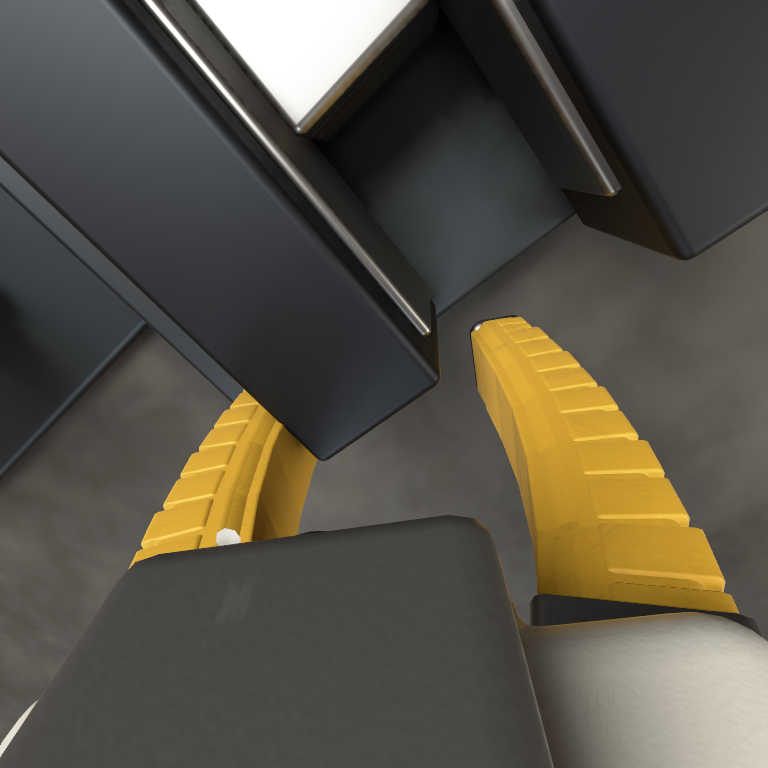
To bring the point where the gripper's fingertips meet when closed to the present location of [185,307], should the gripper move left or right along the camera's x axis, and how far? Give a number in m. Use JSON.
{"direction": "left", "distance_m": 0.056}

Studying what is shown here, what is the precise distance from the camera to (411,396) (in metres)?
0.118

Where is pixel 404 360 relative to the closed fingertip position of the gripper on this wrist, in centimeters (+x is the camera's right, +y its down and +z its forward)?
(0.0, -0.2, -5.6)

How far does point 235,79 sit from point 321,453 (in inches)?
3.87

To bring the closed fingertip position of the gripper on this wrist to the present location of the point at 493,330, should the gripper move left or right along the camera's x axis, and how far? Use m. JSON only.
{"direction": "right", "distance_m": 0.032}

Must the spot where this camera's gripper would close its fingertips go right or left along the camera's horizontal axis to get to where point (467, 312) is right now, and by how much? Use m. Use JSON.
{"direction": "right", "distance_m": 0.032}

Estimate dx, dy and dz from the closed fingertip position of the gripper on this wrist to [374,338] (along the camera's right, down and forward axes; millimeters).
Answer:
(-8, -8, -58)

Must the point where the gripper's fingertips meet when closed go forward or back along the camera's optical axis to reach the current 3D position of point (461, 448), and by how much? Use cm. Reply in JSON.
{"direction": "forward", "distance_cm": 6.1}

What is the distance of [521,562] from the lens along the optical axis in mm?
263

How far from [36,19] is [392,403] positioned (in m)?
0.110

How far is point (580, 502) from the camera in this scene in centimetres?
7.4

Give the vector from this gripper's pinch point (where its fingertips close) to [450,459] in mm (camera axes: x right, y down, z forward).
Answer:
(30, 44, 65)

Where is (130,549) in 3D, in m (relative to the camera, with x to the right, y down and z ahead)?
(-0.165, 0.108, 0.286)

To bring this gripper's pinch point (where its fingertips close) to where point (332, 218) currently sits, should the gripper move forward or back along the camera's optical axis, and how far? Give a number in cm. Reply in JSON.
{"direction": "back", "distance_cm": 6.0}

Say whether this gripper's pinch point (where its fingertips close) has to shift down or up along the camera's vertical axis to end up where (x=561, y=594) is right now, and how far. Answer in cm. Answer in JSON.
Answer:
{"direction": "down", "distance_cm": 3.2}

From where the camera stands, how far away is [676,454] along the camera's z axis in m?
0.222

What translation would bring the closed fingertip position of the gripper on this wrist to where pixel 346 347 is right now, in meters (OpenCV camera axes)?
(-0.015, -0.006, -0.056)

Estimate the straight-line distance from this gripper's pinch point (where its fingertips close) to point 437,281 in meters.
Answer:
0.041

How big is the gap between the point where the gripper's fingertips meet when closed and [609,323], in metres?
0.101

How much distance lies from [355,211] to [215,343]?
0.186 ft
